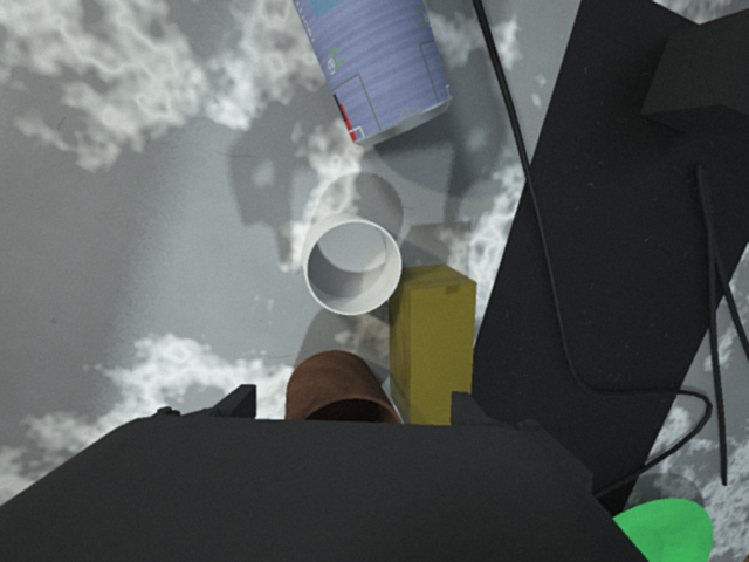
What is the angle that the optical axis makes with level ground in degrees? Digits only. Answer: 67
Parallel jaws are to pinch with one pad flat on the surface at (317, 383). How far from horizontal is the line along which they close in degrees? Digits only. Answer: 3
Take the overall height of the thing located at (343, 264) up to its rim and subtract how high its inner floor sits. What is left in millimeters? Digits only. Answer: 25
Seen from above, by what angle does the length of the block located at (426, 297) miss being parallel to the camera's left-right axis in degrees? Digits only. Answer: 88
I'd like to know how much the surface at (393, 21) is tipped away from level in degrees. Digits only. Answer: 5
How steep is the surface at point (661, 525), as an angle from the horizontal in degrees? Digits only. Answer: 18
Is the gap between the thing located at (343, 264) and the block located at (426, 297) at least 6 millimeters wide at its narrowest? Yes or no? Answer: No.
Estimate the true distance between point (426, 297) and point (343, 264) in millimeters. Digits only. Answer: 53
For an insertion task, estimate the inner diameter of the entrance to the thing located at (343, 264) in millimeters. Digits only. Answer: 50
